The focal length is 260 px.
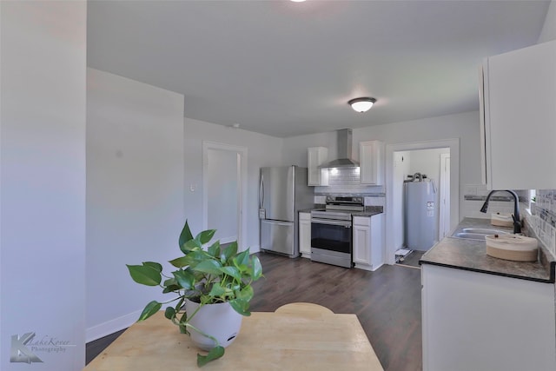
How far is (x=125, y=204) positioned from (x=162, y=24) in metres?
1.56

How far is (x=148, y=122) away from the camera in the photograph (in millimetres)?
2576

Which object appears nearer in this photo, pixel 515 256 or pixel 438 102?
pixel 515 256

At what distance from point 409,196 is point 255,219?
3113 mm

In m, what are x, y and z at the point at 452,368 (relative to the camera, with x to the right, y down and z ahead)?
(0.99, 1.04, 1.49)

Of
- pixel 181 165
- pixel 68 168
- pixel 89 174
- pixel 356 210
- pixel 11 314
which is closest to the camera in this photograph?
pixel 11 314

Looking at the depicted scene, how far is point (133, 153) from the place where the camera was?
2.47m

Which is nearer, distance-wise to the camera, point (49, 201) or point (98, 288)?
point (49, 201)

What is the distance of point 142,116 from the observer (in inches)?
100

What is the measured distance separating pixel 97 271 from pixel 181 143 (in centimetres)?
141

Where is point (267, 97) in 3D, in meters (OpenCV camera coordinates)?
(-0.12, -1.01, 3.03)

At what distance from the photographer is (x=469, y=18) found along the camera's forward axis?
1.60 meters

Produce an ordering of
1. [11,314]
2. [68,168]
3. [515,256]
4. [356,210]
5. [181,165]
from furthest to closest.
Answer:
1. [356,210]
2. [181,165]
3. [515,256]
4. [68,168]
5. [11,314]

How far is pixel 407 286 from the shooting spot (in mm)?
3469

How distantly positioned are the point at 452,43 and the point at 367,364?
6.98 feet

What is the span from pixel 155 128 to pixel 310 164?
3085mm

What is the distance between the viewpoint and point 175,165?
110 inches

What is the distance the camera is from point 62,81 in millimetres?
1226

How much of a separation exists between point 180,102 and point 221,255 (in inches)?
97.5

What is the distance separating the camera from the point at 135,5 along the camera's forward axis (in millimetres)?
1489

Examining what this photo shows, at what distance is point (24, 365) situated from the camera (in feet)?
3.49

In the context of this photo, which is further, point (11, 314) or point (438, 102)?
point (438, 102)

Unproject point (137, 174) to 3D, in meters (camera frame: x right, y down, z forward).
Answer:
(-1.33, -0.11, 2.49)
